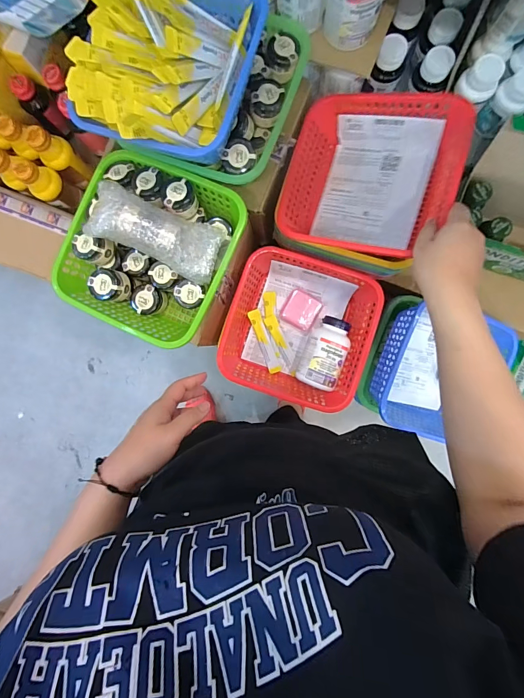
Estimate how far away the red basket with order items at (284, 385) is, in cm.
59.5
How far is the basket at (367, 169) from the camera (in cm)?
52.6
